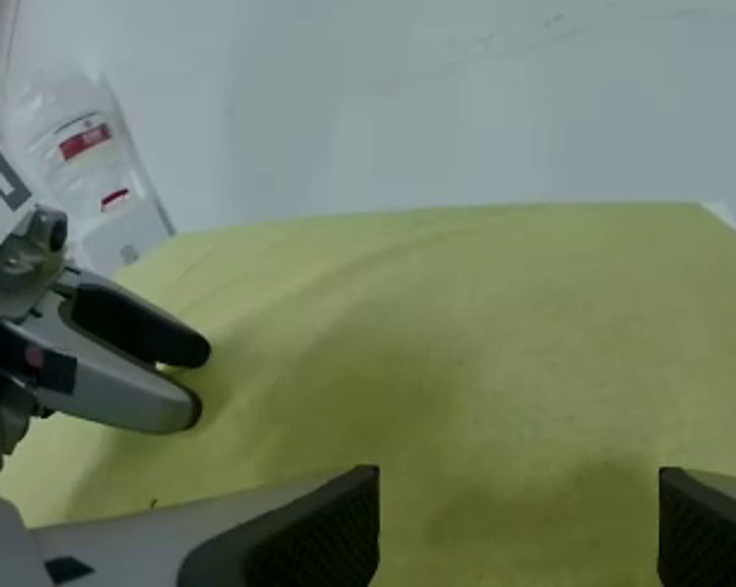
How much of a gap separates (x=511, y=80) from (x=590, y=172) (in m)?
0.158

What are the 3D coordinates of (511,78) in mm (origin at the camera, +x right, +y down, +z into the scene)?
(159, -276, 393)

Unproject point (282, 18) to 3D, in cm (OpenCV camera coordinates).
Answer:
(-17.7, -44.6, 55.8)

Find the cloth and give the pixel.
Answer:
(503, 325)

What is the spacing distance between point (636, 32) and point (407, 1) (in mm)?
301

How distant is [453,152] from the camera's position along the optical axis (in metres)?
0.501

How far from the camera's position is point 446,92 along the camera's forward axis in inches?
18.09

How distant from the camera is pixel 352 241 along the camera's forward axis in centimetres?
35.7

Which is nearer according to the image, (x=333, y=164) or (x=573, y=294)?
(x=573, y=294)

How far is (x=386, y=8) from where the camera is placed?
0.446 meters

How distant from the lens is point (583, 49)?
1.043 ft

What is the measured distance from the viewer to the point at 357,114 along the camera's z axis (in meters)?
0.571

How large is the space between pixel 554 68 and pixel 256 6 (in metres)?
0.533

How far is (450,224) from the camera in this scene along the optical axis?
0.315 m

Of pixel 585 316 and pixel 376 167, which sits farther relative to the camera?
pixel 376 167

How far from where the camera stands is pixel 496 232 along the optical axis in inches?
10.86

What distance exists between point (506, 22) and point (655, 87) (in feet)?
0.655

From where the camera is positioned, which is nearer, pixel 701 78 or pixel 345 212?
pixel 701 78
